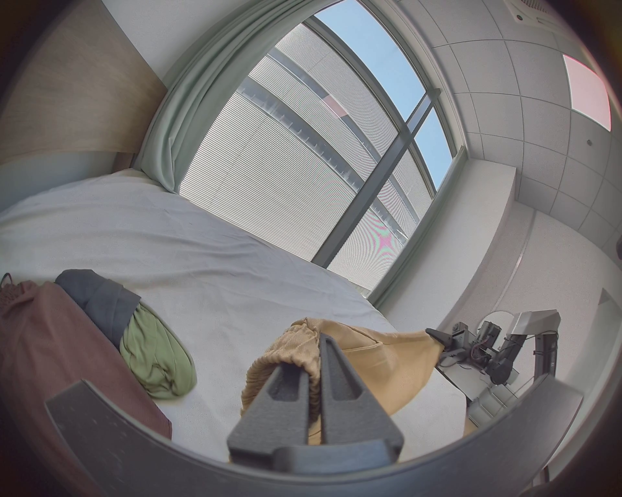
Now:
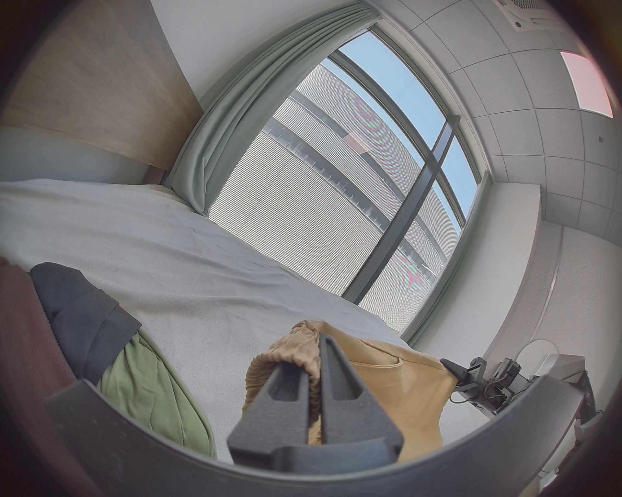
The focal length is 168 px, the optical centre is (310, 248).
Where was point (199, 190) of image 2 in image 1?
[168, 169]
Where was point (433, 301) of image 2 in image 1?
[401, 264]
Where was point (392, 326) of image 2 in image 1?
[360, 286]
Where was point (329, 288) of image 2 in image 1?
[300, 252]
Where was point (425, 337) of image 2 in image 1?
[391, 298]
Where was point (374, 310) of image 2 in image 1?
[343, 271]
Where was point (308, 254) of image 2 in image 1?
[279, 220]
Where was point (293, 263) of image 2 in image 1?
[264, 229]
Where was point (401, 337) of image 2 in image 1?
[371, 300]
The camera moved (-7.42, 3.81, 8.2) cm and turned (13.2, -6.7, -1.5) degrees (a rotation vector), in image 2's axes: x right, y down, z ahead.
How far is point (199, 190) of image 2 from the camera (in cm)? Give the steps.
Same point in image 1: (168, 169)
Lens distortion: too large to triangulate
Depth by eye ≈ 76.3 cm
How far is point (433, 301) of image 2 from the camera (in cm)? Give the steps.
Same point in image 1: (401, 264)
Lens distortion: too large to triangulate
Depth by eye ≈ 160.8 cm
